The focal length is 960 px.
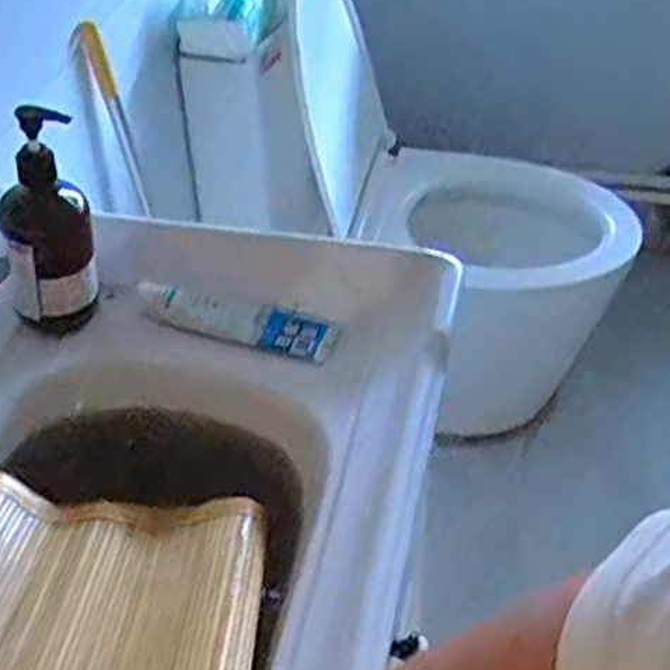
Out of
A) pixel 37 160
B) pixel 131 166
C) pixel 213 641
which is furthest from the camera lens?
pixel 131 166

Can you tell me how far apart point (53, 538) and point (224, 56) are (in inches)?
34.11

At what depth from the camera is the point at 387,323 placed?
0.779 meters

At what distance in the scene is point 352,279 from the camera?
81.6 cm

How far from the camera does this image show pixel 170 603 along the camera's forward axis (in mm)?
645

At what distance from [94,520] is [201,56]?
0.845 m

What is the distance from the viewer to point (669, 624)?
0.249 metres

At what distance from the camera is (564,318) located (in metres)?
1.572

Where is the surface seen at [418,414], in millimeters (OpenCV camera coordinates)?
(61, 59, 721)

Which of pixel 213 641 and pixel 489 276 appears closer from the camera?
pixel 213 641

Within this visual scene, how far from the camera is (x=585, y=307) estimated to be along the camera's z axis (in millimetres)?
1553

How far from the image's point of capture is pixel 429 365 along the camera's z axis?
731 millimetres

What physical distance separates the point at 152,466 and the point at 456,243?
1330 millimetres

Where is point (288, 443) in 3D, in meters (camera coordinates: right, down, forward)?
(-0.037, 0.085, 0.750)

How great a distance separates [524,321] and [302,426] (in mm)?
904

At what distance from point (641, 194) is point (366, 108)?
0.624 m

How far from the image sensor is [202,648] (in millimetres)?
615

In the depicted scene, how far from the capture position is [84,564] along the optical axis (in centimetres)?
67.2

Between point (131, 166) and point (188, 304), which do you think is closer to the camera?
point (188, 304)

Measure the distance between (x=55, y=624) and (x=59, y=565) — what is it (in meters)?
0.049

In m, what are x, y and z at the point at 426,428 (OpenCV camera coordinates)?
(0.068, 0.070, 0.730)

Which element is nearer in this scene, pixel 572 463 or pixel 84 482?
pixel 84 482

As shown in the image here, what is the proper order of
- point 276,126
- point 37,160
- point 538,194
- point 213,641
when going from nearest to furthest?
point 213,641 → point 37,160 → point 276,126 → point 538,194
